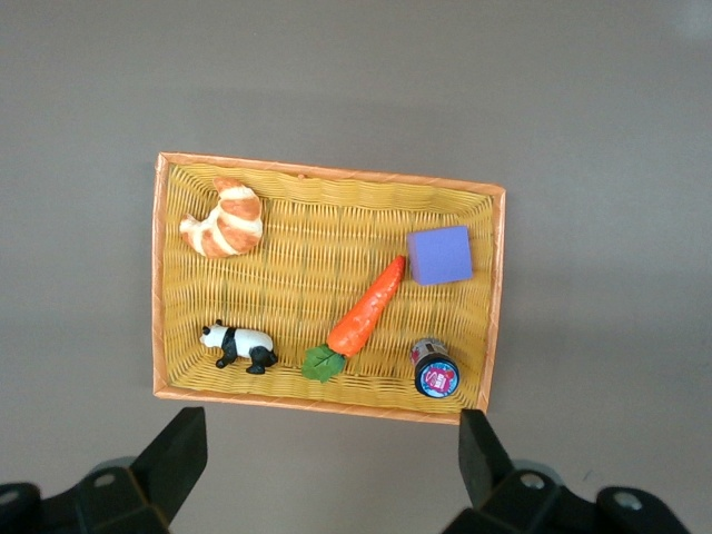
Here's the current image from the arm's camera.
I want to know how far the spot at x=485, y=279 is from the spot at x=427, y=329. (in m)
Around 0.102 m
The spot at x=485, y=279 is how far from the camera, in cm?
Around 50.2 cm
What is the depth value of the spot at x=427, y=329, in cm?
Around 55.4 cm
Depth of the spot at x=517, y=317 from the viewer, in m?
Around 0.564 m
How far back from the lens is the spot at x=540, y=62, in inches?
Around 21.0 in
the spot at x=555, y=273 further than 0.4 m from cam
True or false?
True
